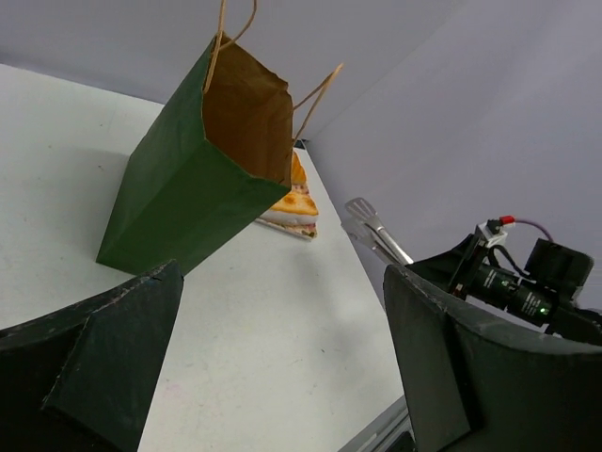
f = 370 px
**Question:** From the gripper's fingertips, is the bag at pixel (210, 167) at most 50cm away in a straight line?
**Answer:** yes

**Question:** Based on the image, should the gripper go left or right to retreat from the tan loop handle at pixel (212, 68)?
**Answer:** right

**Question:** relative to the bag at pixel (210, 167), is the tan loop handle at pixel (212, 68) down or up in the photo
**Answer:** up

